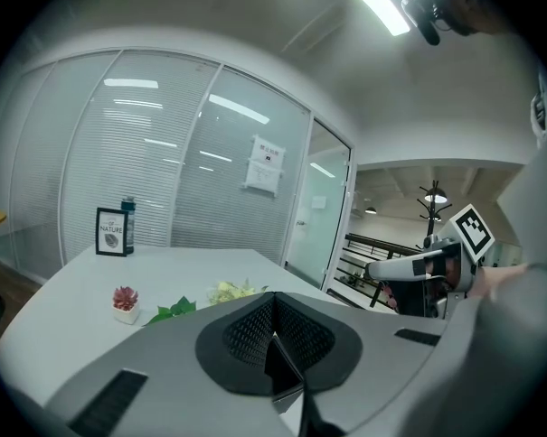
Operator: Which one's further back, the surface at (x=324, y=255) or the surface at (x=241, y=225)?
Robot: the surface at (x=324, y=255)
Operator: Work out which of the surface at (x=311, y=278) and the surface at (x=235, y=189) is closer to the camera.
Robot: the surface at (x=235, y=189)
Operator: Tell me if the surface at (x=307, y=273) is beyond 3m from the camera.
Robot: no
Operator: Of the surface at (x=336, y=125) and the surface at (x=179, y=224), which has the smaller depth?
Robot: the surface at (x=179, y=224)
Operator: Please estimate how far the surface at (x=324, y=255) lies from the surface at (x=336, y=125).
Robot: roughly 1.95m
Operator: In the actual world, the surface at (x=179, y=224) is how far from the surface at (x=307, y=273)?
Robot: roughly 2.03m
